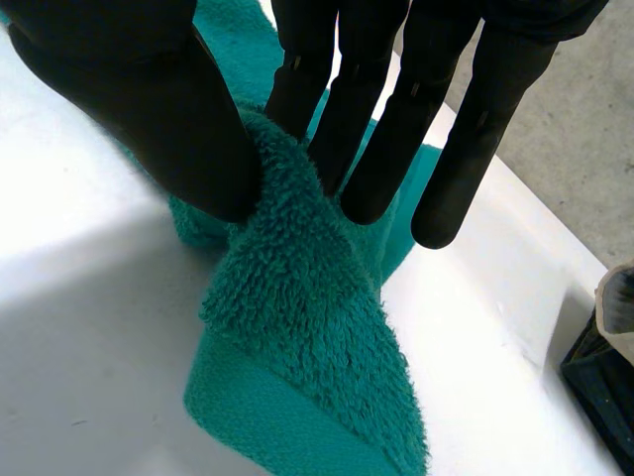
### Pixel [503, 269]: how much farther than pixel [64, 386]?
~0.216 m

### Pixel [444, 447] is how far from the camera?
~0.173 m

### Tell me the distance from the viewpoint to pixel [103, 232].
~0.147 m

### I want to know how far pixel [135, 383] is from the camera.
~0.121 m

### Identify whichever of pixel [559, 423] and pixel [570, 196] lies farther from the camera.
pixel [570, 196]

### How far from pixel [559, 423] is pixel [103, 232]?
~0.266 m

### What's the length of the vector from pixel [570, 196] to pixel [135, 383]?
~0.625 m

